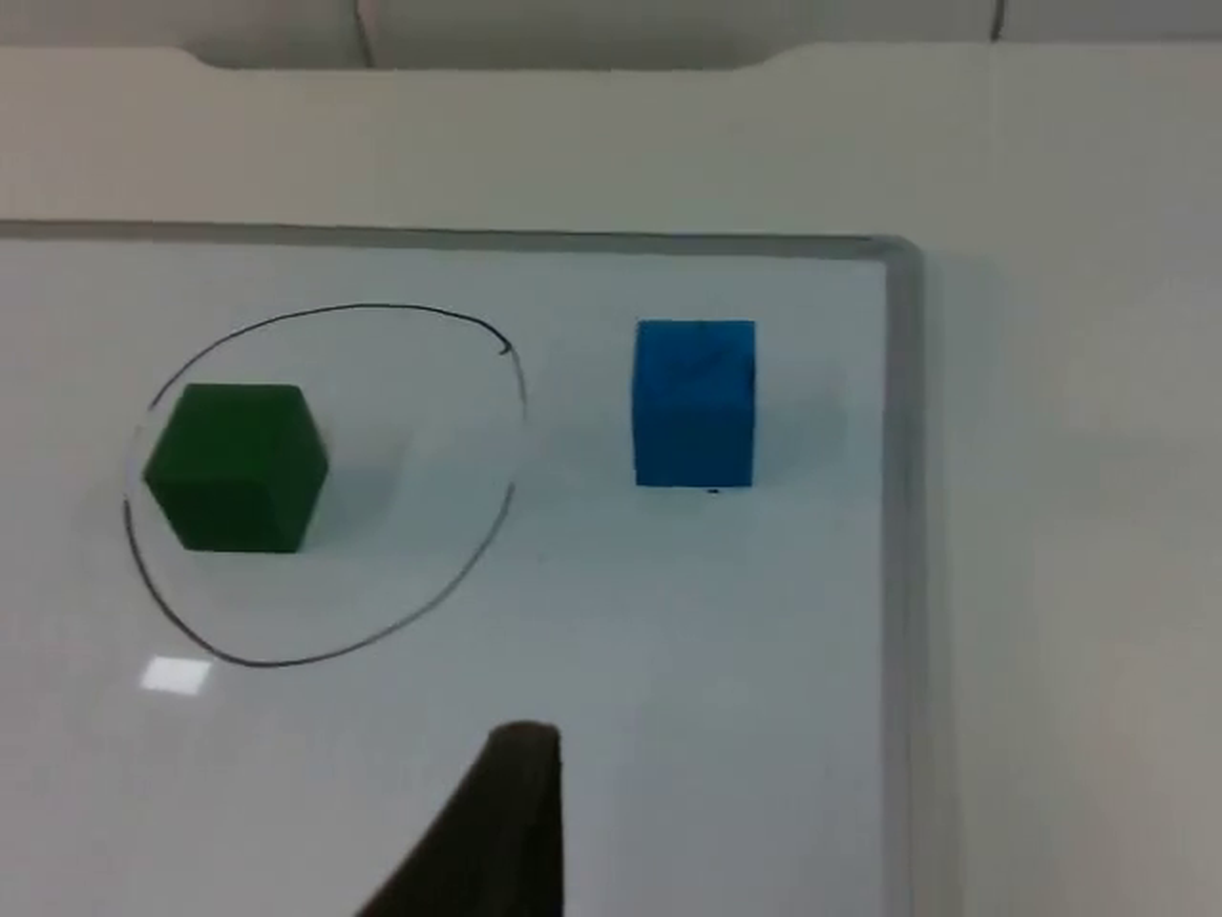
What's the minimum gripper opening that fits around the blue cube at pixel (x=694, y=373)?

1.8 inches

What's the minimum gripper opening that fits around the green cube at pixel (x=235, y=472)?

2.9 inches

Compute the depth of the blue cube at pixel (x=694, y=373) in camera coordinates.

17.8 inches

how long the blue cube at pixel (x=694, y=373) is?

2.6 inches

